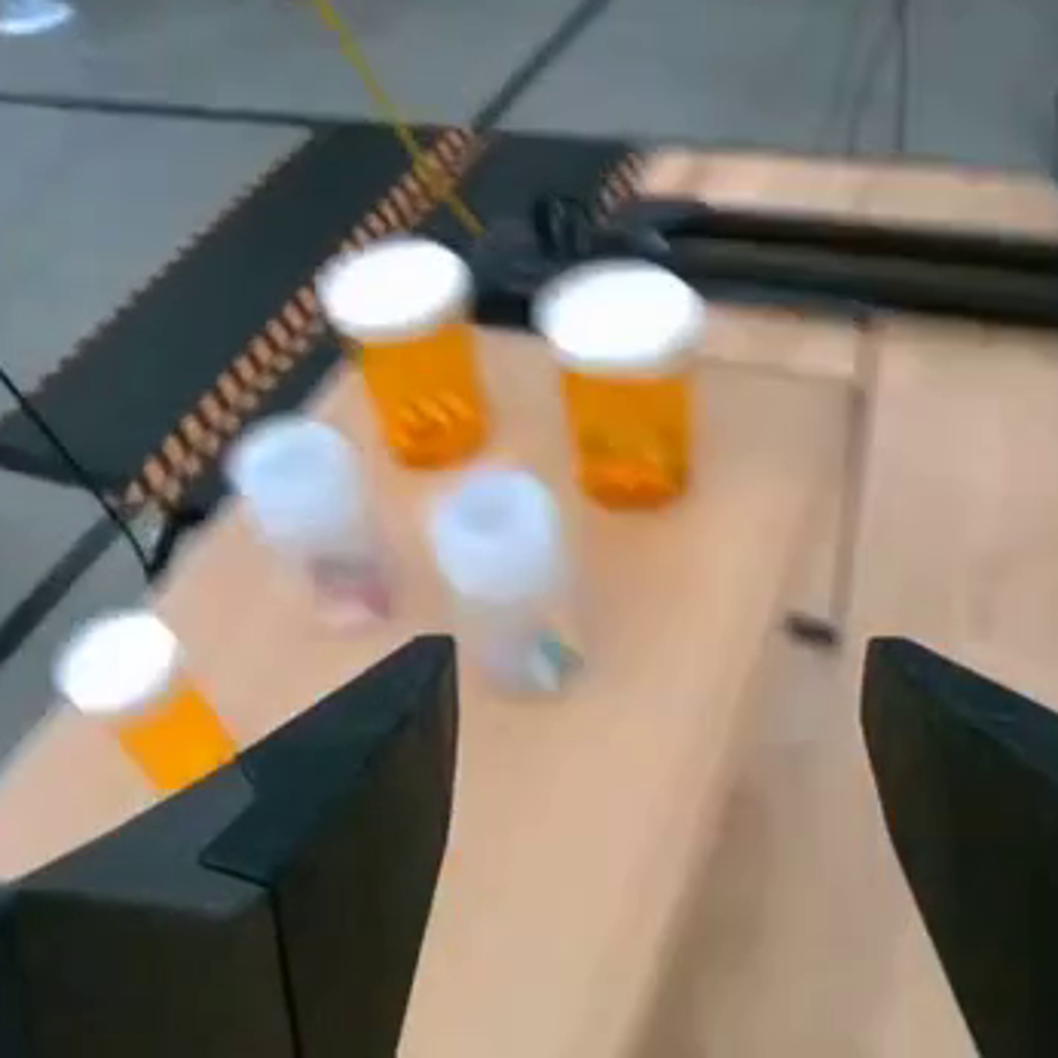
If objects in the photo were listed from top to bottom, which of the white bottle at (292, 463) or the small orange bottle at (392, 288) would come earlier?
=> the small orange bottle
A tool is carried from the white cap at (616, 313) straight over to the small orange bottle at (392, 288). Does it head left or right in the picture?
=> left
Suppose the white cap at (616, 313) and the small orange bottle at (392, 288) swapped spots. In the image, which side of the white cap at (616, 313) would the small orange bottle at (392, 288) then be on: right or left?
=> right
